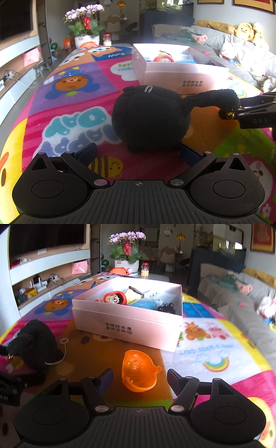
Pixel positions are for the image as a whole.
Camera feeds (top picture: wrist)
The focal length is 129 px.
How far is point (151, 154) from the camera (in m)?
0.15
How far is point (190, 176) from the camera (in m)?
0.06
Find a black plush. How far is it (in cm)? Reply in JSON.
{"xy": [150, 118], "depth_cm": 11.4}
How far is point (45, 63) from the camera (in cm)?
178.4
